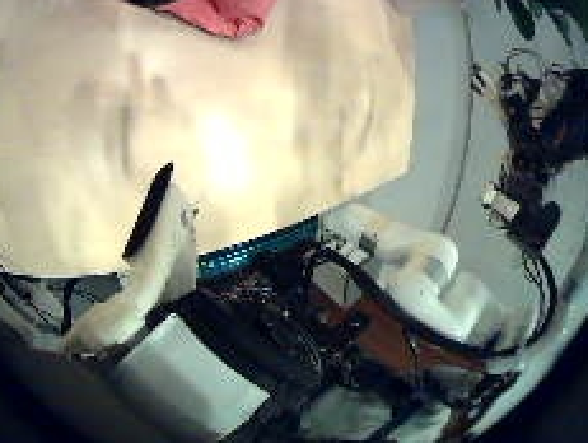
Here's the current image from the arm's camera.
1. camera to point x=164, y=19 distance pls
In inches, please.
The depth is 4.3 inches.
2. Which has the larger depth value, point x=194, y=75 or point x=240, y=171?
It's point x=240, y=171.
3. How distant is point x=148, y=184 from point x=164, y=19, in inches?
Around 8.6 inches.
